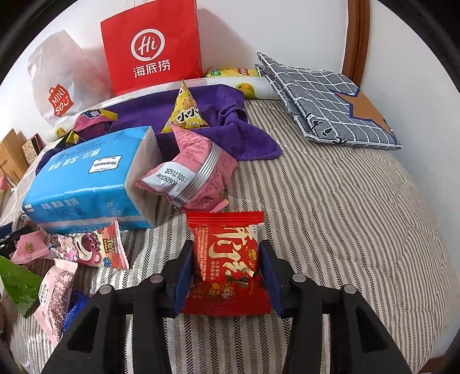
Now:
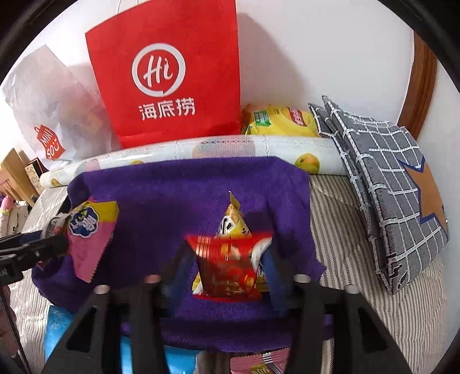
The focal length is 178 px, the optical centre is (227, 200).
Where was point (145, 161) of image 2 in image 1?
[135, 97]
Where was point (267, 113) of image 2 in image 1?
[220, 69]
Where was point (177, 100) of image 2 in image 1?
[159, 61]
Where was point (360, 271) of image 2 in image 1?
[288, 134]
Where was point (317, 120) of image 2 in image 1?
[259, 72]
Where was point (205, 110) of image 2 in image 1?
[177, 67]
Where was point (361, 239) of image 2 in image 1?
[289, 122]
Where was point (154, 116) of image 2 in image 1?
[143, 74]
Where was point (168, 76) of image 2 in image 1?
[154, 47]
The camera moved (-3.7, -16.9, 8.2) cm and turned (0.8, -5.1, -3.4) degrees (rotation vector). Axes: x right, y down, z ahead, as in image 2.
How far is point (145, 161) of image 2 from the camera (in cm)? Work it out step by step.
In image 1: (135, 97)
Lens distortion: too large to triangulate
Estimated depth ≈ 23.2 cm
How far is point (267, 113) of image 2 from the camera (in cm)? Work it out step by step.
In image 1: (220, 69)
Lens distortion: too large to triangulate
Estimated depth ≈ 28.4 cm
